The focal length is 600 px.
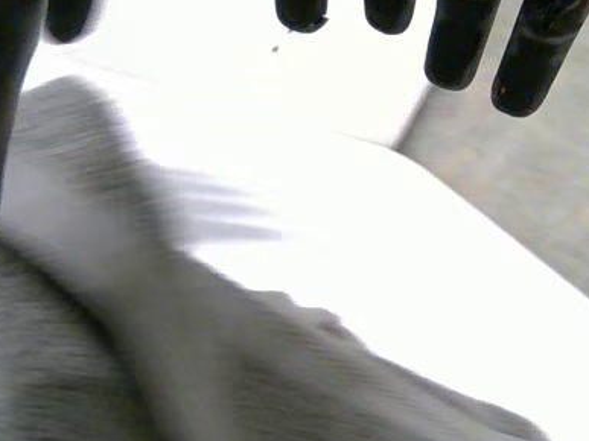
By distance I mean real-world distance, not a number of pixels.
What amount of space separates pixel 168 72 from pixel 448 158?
15.02 inches

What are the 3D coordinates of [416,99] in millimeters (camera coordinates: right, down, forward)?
(162, -161, 808)

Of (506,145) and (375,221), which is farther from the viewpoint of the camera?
(506,145)

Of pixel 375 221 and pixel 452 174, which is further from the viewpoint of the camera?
pixel 452 174

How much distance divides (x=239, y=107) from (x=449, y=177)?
11.49 inches

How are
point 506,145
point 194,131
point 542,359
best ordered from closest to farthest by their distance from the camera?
point 542,359
point 194,131
point 506,145

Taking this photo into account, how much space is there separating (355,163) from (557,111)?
0.235 meters

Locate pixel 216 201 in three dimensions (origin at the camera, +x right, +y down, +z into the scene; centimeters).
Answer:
(-5.2, -1.3, 40.4)

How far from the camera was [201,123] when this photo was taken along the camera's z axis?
0.545 m

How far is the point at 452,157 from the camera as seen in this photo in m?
0.782

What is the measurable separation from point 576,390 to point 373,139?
46.7 centimetres

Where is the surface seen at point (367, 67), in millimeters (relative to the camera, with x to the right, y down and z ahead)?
(88, -185, 734)

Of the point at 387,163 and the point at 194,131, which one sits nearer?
the point at 194,131

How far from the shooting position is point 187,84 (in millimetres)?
621

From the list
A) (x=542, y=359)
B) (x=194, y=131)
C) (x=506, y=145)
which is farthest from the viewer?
(x=506, y=145)

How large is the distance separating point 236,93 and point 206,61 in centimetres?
5.4

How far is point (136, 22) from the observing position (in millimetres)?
561

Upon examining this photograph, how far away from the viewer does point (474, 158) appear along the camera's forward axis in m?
0.757

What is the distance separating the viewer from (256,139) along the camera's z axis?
1.902ft

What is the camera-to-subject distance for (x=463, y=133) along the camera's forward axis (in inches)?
30.46

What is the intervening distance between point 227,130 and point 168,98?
0.069m

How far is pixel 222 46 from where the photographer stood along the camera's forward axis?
61.9 centimetres

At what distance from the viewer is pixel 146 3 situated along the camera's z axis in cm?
55.7
